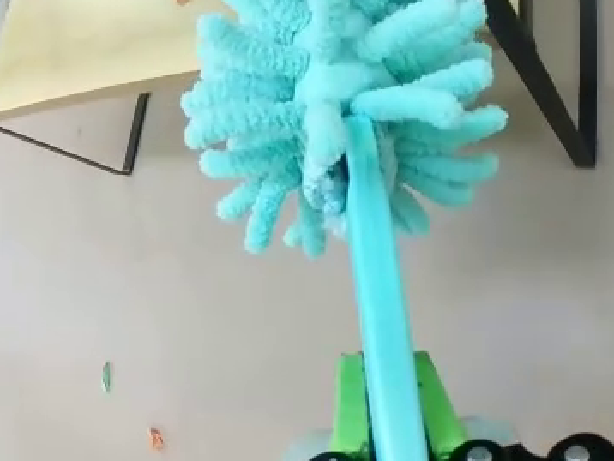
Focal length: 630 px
Point to a duster, then give the depth in cm. Don't guess: give 'none' if it isn't shown. -> <343, 23>, 13.9 centimetres
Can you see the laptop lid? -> no
